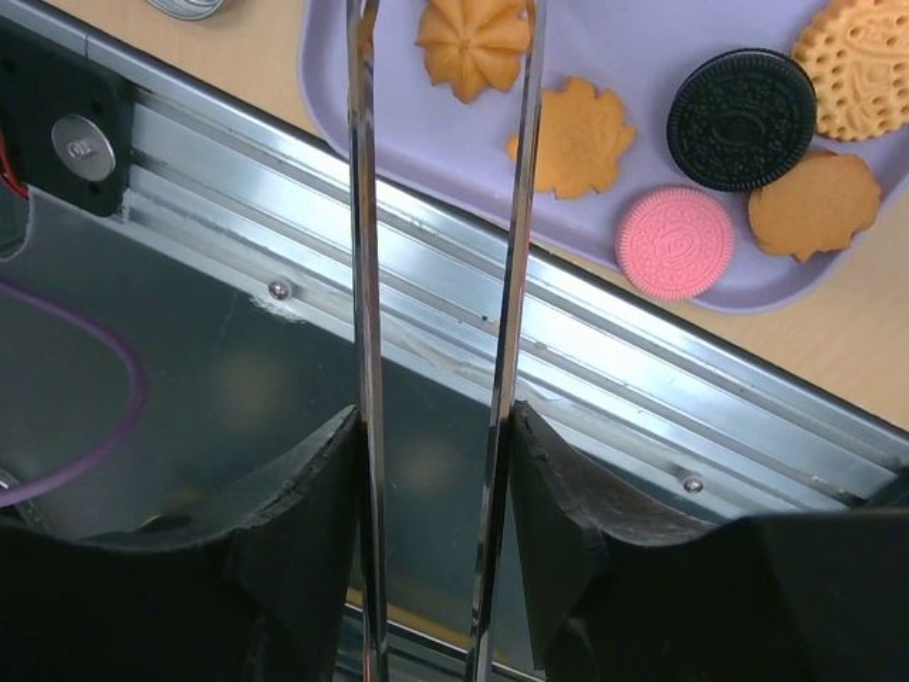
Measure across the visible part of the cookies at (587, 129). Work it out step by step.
True span: about 3.9 cm
Opposite edges: (583, 195), (590, 83)
Span in pixels = sqrt((590 - 583)^2 + (195 - 83)^2) = 112 px
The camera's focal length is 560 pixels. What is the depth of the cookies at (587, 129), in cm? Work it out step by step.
Depth = focal length * true span / span in pixels = 560 * 3.9 / 112 = 19.5 cm
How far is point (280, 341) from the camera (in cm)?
30.1
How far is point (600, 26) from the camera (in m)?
0.19
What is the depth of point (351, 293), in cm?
27.8
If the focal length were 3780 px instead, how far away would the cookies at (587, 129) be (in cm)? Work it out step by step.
Depth = focal length * true span / span in pixels = 3780 * 3.9 / 112 = 131.6 cm
